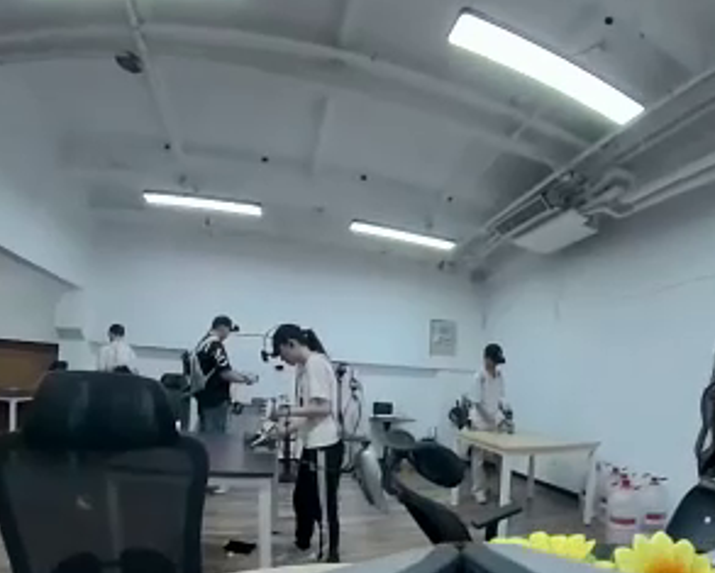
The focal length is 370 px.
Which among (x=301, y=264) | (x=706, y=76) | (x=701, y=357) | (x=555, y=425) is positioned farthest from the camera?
(x=301, y=264)

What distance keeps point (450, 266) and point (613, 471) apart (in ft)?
13.538

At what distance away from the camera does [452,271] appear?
5.998 meters

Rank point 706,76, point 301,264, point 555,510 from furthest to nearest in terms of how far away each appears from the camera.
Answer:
point 301,264
point 555,510
point 706,76

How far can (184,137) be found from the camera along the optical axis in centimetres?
403.3

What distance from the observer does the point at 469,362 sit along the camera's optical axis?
5696mm

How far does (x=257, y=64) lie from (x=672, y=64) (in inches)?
126.96

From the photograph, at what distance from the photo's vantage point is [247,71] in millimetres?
2892

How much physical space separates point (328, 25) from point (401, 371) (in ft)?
14.442

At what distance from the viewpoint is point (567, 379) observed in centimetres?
367.2

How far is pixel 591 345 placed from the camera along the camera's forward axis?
3.411m

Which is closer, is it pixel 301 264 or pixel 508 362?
pixel 508 362

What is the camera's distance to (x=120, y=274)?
514.5 cm

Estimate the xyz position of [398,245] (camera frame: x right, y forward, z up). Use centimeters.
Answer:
(61.1, 566.0, 63.6)

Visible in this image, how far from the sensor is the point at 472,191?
14.476ft

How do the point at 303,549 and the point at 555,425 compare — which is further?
the point at 555,425

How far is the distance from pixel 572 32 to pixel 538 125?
86.9 centimetres

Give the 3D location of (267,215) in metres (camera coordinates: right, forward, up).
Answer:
(-1.250, 5.301, 0.982)

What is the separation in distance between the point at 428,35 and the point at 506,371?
167.07 inches

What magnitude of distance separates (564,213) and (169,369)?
529.1cm

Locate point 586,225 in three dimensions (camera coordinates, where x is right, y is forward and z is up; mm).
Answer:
(2350, 3437, 734)

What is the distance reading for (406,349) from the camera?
18.272ft

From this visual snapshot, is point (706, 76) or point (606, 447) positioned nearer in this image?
point (706, 76)
